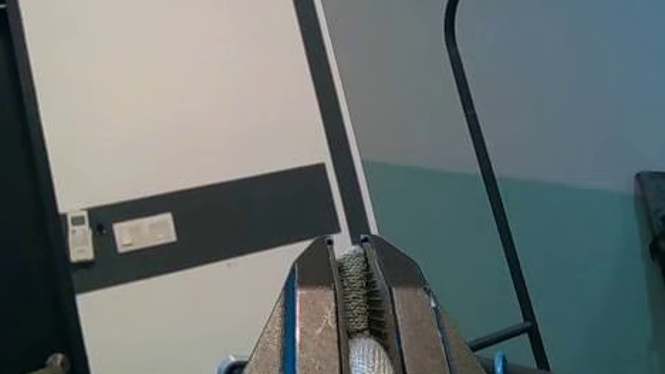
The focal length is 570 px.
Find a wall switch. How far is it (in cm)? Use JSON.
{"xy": [144, 232], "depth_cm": 147.1}
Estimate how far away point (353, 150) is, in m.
1.655
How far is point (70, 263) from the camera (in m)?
1.415
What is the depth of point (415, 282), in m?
0.091
